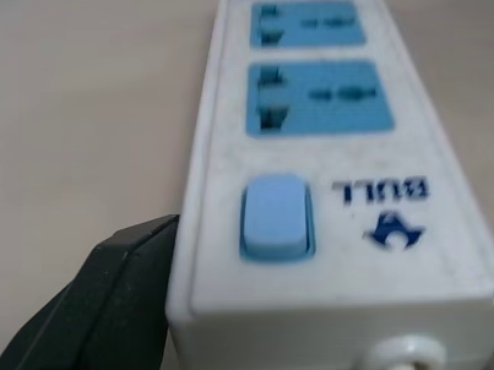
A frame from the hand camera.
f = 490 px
The estimated depth of the white charger at column 338, row 267 from the camera is 8 centimeters.
